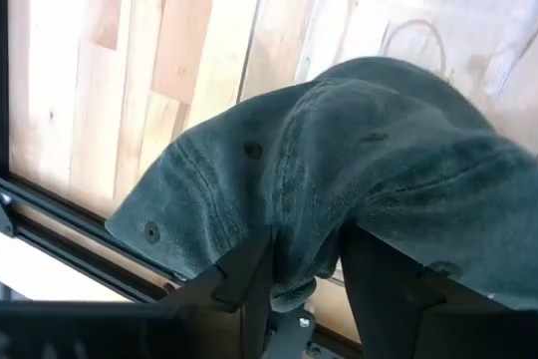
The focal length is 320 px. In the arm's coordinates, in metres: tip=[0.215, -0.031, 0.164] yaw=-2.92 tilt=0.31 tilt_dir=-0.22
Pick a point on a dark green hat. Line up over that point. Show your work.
Dark green hat: at (374, 171)
Where the gripper would land: (296, 239)
Gap right in the image: about 0.024 m
Gap up in the image: about 0.023 m
Image right, in the arm's axes = (cos(yaw), sin(yaw)) = (cos(-2.92), sin(-2.92)) = (-0.976, -0.220)
Image up, in the arm's axes = (-sin(yaw), cos(yaw)) = (0.220, -0.976)
Move = gap right * image right + gap up * image up = 0.024 * (-0.976, -0.220) + 0.023 * (0.220, -0.976) = (-0.018, -0.028) m
Goal = tip + move = (0.215, -0.031) + (-0.018, -0.028) = (0.197, -0.059) m
Distance to move = sqrt((-0.018)^2 + (-0.028)^2) = 0.033 m
Already lined up (within 0.02 m)? 0.033 >= 0.02, so no
